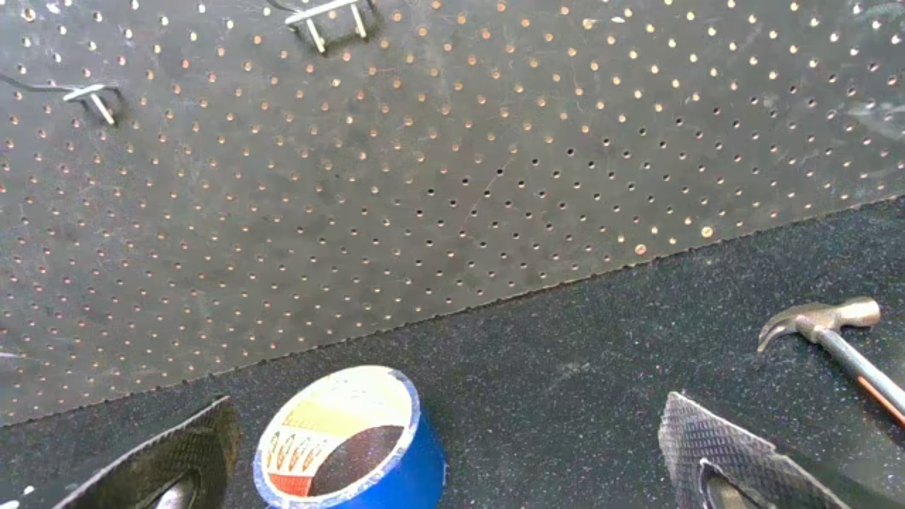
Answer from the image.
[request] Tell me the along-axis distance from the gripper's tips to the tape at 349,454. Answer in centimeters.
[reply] Counting only the direction the gripper points, the tape at 349,454 is ahead of the jaw tips by 12.1 centimeters.
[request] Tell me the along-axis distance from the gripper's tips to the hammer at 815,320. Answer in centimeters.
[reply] Counting only the direction the gripper points, the hammer at 815,320 is ahead of the jaw tips by 13.7 centimeters.
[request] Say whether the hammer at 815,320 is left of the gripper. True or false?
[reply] False
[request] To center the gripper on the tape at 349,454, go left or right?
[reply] To center on the tape at 349,454, the arm must translate left.
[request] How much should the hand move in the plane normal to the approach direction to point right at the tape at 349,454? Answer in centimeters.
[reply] The in-plane displacement from the gripper axis to the tape at 349,454 amounts to 6.5 centimeters left and 17.0 centimeters down.
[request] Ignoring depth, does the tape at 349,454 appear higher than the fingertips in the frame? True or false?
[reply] False.
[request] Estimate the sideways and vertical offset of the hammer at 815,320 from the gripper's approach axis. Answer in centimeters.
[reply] The sideways and vertical offset from the gripper's axis to the hammer at 815,320 is 19.8 centimeters right and 7.6 centimeters down.
